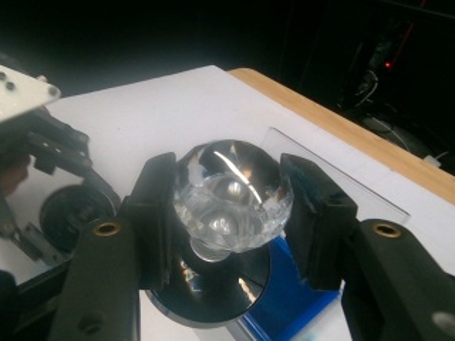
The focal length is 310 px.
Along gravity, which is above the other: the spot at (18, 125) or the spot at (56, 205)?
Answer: the spot at (18, 125)
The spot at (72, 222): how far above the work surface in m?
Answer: 0.064 m
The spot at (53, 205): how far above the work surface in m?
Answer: 0.076 m
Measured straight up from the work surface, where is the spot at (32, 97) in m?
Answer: 0.153 m
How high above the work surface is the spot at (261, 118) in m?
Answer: 0.000 m
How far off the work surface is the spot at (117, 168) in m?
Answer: 0.000 m
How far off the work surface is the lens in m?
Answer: 0.246 m
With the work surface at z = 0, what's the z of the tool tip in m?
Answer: 0.168 m
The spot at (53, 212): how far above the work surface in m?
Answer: 0.073 m
